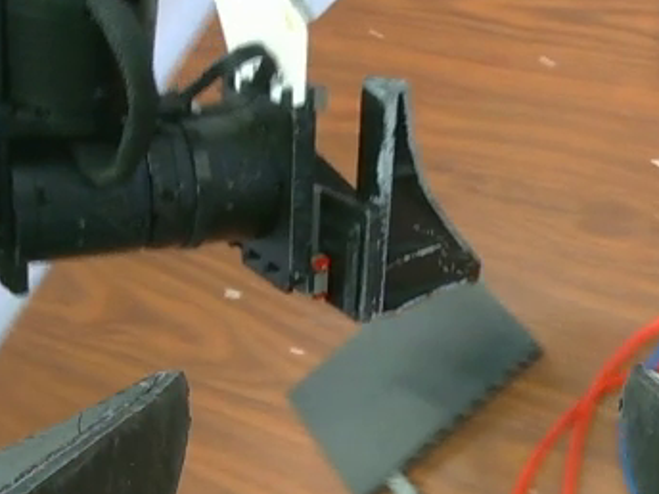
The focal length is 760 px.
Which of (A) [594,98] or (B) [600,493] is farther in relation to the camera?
(A) [594,98]

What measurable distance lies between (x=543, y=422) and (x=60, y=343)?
44.9 cm

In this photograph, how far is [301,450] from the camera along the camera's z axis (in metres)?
0.55

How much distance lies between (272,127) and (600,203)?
0.31 metres

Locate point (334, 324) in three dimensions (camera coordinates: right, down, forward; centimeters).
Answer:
(0.4, 6.0, 58.5)

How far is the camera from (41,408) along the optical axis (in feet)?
2.24

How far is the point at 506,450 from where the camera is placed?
48.0 cm

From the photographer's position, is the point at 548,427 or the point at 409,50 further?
the point at 409,50

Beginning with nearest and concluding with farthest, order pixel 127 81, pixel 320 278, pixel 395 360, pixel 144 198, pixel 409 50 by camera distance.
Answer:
pixel 127 81
pixel 144 198
pixel 320 278
pixel 395 360
pixel 409 50

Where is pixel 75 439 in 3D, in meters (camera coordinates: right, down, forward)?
(-0.035, 0.027, 0.108)

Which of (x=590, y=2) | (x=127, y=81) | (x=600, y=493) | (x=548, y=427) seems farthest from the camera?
(x=590, y=2)

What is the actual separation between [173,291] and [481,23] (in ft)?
1.18

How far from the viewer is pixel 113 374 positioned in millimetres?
662

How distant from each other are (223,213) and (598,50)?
407 mm

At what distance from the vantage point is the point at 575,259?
0.52 metres

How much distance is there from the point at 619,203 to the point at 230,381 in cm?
32.7

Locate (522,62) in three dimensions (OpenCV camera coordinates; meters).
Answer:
(0.160, -0.153, 0.624)

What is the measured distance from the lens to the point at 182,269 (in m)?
0.68

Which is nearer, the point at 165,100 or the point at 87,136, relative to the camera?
the point at 87,136

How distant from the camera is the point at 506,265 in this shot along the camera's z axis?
0.54m

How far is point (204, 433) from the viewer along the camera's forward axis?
0.59 meters

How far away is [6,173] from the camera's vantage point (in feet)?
0.90

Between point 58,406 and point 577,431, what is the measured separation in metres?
0.45
